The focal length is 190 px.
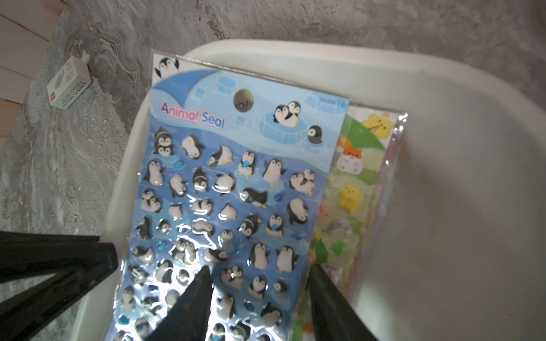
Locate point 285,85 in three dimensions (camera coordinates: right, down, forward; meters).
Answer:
(0.010, -0.034, 0.085)

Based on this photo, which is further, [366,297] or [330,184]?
[366,297]

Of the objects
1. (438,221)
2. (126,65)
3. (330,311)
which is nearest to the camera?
(330,311)

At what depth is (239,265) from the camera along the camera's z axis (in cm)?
9.1

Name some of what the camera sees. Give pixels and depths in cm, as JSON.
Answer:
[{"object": "blue penguin sheet", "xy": [230, 177], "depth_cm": 9.0}, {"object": "small white carton", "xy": [70, 82], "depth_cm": 22.8}]

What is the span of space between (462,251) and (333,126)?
96 mm

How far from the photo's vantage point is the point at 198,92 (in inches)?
3.56

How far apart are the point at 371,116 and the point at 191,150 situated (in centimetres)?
8.3

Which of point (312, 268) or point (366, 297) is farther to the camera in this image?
point (366, 297)

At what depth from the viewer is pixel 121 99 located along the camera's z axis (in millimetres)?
211

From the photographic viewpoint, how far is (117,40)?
0.734 feet

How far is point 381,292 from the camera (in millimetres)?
111

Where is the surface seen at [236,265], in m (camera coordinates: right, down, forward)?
(-0.013, 0.043, 0.091)

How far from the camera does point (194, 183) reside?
0.09m

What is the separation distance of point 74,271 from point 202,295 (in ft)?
0.21

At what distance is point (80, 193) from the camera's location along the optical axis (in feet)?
0.72

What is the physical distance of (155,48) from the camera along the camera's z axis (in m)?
0.20

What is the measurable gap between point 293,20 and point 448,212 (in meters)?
0.16
